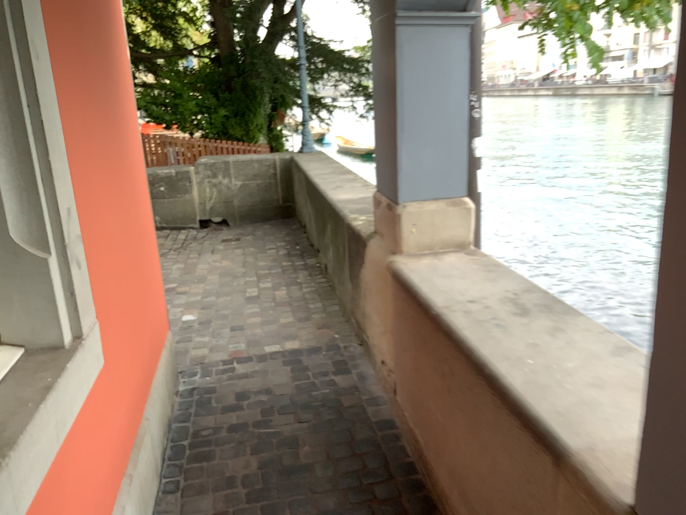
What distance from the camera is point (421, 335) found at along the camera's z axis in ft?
6.25

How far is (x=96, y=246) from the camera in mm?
1737

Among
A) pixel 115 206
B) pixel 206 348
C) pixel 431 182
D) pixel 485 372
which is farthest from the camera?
pixel 206 348

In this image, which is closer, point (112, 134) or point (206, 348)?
point (112, 134)

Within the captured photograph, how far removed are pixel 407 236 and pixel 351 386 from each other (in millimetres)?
807

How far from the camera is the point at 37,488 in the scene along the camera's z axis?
1136 millimetres

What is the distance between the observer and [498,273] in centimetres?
216

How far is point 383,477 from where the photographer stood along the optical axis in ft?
6.95

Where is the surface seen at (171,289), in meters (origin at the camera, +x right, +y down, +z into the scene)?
(-1.28, 0.25, 4.46)

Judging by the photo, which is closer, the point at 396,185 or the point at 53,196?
the point at 53,196

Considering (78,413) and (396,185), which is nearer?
(78,413)

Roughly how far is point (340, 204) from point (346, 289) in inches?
22.6

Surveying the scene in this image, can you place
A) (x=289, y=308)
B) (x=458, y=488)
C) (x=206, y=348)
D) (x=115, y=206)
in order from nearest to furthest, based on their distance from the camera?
1. (x=458, y=488)
2. (x=115, y=206)
3. (x=206, y=348)
4. (x=289, y=308)

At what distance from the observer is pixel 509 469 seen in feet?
4.30

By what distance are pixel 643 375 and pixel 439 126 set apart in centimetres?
146

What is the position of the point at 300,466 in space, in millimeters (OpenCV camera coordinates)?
(-142, 798, 2199)

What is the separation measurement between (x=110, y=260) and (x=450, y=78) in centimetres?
156

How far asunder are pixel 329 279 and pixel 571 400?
2.94 m

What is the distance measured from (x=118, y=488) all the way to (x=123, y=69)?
1.62 meters

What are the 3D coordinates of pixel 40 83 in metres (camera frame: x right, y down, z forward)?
(-0.73, -0.43, 1.41)

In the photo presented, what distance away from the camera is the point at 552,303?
1847 millimetres

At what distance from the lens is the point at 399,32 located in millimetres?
2258

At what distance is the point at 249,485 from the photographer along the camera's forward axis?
6.91ft
